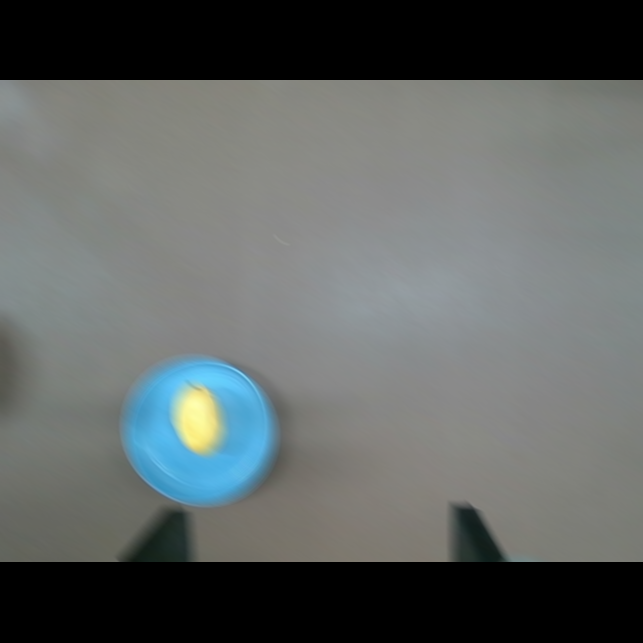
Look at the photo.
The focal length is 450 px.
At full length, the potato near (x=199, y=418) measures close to 9 centimetres.
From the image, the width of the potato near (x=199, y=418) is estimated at 6 centimetres.
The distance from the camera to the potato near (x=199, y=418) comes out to 56 centimetres.
